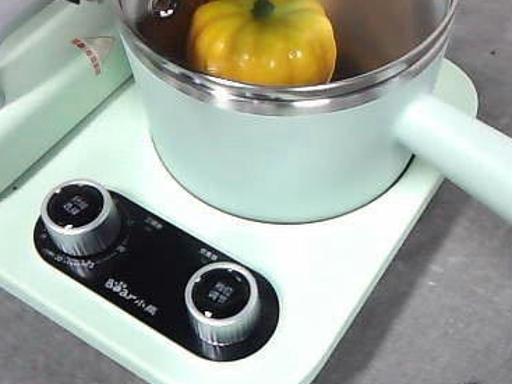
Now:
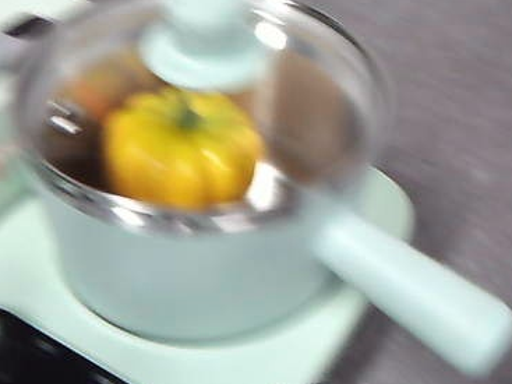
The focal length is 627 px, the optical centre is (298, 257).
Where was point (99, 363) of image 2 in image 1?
[202, 239]
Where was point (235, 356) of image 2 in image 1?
[319, 233]
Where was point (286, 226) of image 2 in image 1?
[368, 105]
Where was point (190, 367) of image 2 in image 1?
[280, 242]
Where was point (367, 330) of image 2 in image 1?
[436, 219]
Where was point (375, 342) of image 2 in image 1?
[444, 230]
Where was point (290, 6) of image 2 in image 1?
out of view
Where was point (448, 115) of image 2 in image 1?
out of view
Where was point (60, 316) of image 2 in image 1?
[163, 198]
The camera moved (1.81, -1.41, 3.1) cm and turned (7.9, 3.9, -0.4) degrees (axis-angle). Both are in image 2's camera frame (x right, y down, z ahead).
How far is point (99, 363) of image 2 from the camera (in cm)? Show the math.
Match in image 1: (202, 239)
Lens distortion: small
With the camera's turn undone = (202, 239) rotated by (-7.9, -3.9, 0.4) degrees = (157, 325)
Parallax in x = 157 - 99 = 58 px
Pixels from centre = 157 - 298 = -141 px
Depth = (focal length · move right - pixels from centre · move ahead) / parallax = (627 · 1.81 - (-141) · 3.1) / 58 = (1134.87 - (-437.1)) / 58 = 1571.97 / 58 = 27.1 cm
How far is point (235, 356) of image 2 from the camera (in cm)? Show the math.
Match in image 1: (319, 233)
Lens distortion: small
With the camera's turn undone = (319, 233) rotated by (-7.9, -3.9, 0.4) degrees = (276, 320)
Parallax in x = 276 - 235 = 41 px
Pixels from centre = 276 - 298 = -22 px
Depth = (focal length · move right - pixels from centre · move ahead) / parallax = (627 · 1.81 - (-22) · 3.1) / 41 = (1134.87 - (-68.2)) / 41 = 1203.07 / 41 = 29.3 cm
